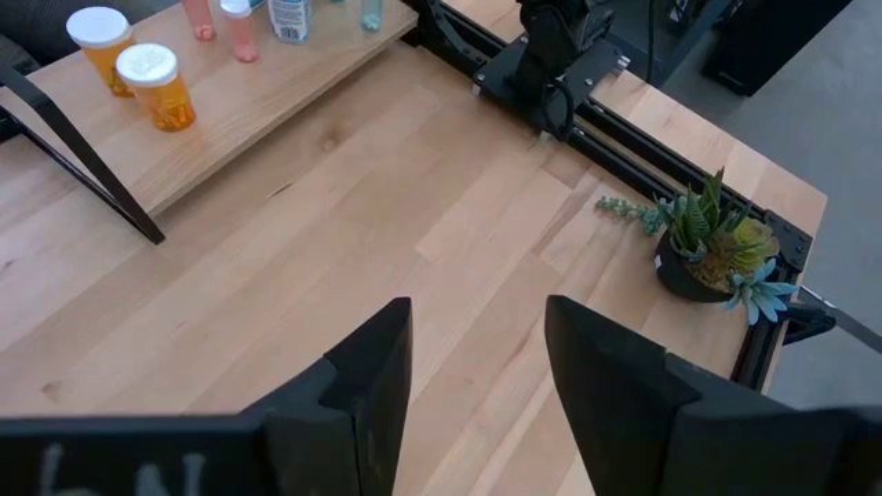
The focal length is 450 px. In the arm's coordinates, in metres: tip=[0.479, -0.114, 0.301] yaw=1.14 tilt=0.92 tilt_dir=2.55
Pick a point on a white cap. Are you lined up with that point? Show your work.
White cap: at (99, 28)
Spot straight below the gripper: (380, 451)
Gap right in the picture ≈ -0.269 m
Gap up in the picture ≈ 0.301 m
Picture right, in the arm's axes = (cos(yaw), sin(yaw)) = (cos(1.14), sin(1.14)) = (0.418, 0.909)
Picture up, in the arm's axes = (-sin(yaw), cos(yaw)) = (-0.909, 0.418)
Move = gap right × picture right + gap up × picture up = -0.269 × (0.418, 0.909) + 0.301 × (-0.909, 0.418) = (-0.386, -0.119) m
New position = tip + move = (0.479, -0.114) + (-0.386, -0.119) = (0.093, -0.233) m
Length of the move = √((-0.386)² + (-0.119)²) = 0.404 m
Lined up (within 0.02 m)? 0.404 ≥ 0.02, so no
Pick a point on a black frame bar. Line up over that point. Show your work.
Black frame bar: at (108, 188)
Spot straight below the gripper: (380, 451)
Gap right in the picture ≈ -0.224 m
Gap up in the picture ≈ 0.162 m
Picture right, in the arm's axes = (cos(yaw), sin(yaw)) = (cos(1.14), sin(1.14)) = (0.418, 0.909)
Picture up, in the arm's axes = (-sin(yaw), cos(yaw)) = (-0.909, 0.418)
Move = gap right × picture right + gap up × picture up = -0.224 × (0.418, 0.909) + 0.162 × (-0.909, 0.418) = (-0.241, -0.136) m
New position = tip + move = (0.479, -0.114) + (-0.241, -0.136) = (0.238, -0.250) m
Length of the move = √((-0.241)² + (-0.136)²) = 0.277 m
Lined up before moving (within 0.02 m)? 0.277 ≥ 0.02, so no
